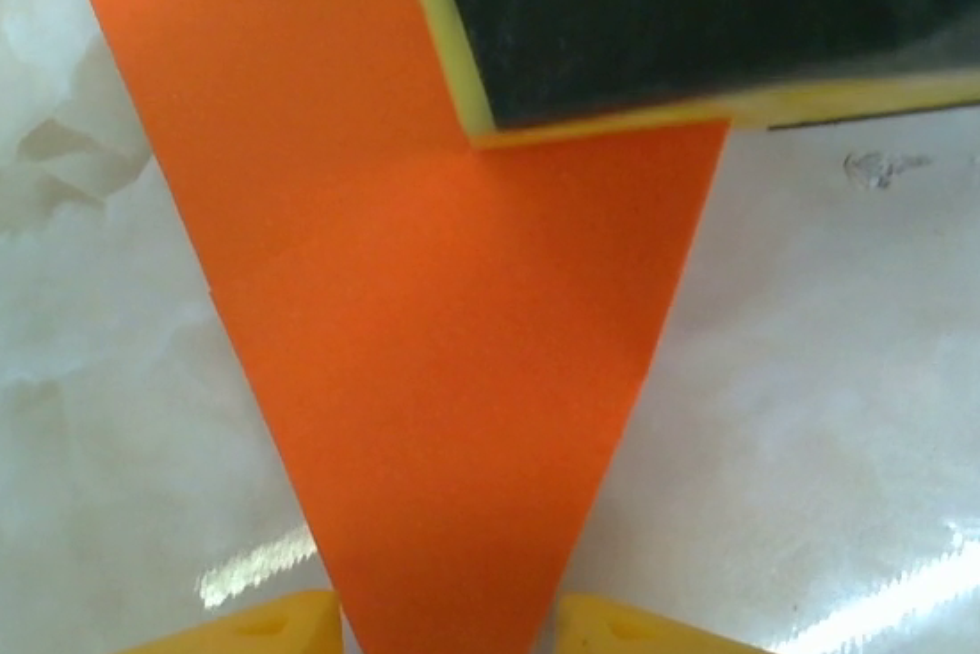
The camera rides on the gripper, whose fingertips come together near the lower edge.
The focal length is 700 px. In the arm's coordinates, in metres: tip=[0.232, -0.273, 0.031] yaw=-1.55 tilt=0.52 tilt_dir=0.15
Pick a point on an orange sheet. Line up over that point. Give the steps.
Orange sheet: at (284, 82)
Where the gripper would land: (457, 597)
Error right in the image ≈ -0.026 m
Error up in the image ≈ 0.080 m
Image right, in the arm's axes = (cos(yaw), sin(yaw)) = (cos(-1.55), sin(-1.55)) = (0.021, -1.000)
Image up, in the arm's axes = (-sin(yaw), cos(yaw)) = (1.000, 0.021)
Move = error right × image right + error up × image up = -0.026 × (0.021, -1.000) + 0.080 × (1.000, 0.021) = (0.079, 0.028) m
New position = tip + move = (0.232, -0.273) + (0.079, 0.028) = (0.311, -0.245) m
Distance to move = √(0.079² + 0.028²) = 0.084 m
Lined up already (within 0.02 m)? 0.084 ≥ 0.02, so no
